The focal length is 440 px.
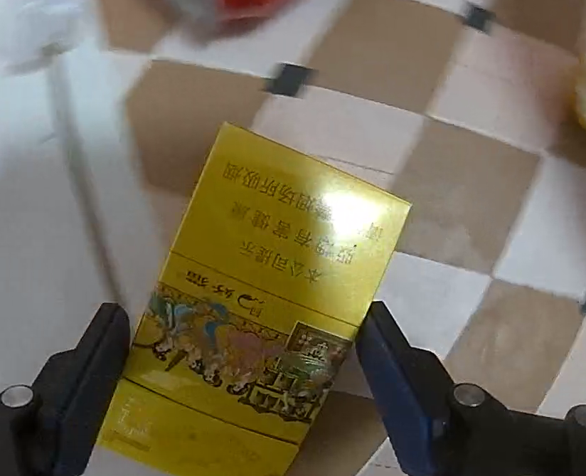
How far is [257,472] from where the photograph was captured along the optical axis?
0.375ft

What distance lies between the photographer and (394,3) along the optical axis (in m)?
0.123

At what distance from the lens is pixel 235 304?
114mm

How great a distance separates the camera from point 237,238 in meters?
0.113

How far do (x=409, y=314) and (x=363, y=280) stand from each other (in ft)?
0.056

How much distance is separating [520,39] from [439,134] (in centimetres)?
5.2

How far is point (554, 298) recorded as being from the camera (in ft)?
0.384

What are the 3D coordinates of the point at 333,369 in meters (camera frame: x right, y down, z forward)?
(0.011, 0.036, 0.116)

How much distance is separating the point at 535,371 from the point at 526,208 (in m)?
0.050

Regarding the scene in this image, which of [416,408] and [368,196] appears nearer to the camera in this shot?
[416,408]

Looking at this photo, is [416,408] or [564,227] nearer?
[416,408]

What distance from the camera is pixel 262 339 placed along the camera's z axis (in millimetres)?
115

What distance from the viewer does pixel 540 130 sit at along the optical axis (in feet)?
0.398

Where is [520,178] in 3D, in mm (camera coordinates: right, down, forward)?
(70, -16, 120)

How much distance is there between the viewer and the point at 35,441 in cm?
6.4

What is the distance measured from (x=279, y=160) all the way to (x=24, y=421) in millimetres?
85

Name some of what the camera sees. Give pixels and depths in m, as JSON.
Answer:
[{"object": "yellow cigarette pack", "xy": [258, 316], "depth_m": 0.115}]
